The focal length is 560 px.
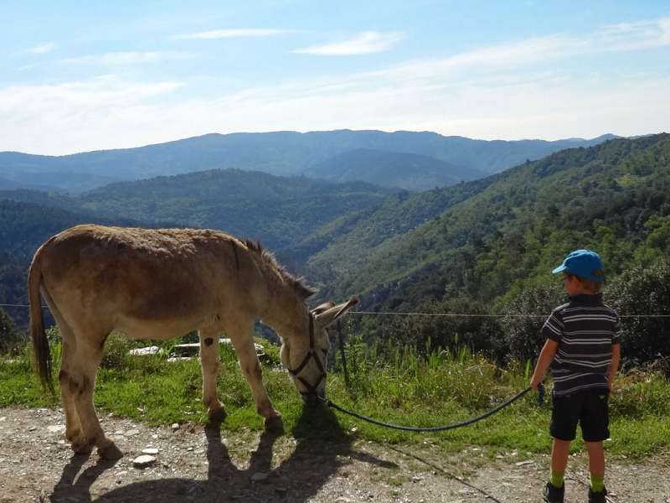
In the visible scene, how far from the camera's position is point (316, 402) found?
6888 millimetres

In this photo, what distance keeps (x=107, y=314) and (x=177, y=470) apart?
1.66 meters

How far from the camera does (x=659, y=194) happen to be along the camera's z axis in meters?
71.2

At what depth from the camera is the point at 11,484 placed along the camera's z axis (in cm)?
512

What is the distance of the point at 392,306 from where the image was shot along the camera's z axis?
7503 centimetres

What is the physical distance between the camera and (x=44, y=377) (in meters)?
5.89

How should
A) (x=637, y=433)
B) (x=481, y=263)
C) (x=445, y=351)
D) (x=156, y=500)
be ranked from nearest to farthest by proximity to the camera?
(x=156, y=500), (x=637, y=433), (x=445, y=351), (x=481, y=263)

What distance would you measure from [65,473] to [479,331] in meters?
34.7

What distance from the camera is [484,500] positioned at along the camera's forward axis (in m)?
4.72

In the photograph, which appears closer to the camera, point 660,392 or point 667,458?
point 667,458

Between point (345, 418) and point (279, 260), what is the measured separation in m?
2.29

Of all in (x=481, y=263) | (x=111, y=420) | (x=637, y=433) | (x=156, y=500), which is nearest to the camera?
(x=156, y=500)

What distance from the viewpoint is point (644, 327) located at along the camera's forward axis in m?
22.9

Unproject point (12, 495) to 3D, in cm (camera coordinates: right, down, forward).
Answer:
(-279, 212, 488)

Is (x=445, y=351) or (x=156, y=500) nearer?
(x=156, y=500)

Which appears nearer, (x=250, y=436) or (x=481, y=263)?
(x=250, y=436)

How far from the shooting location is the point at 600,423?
413cm

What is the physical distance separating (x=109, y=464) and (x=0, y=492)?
3.06ft

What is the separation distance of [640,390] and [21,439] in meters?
7.13

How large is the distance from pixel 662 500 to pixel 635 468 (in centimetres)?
57

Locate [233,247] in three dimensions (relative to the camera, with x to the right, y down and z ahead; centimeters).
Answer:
(-117, -4, 647)

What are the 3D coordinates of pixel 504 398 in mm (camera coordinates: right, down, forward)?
(2203, 1910, 7275)

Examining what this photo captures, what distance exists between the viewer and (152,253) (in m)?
5.73
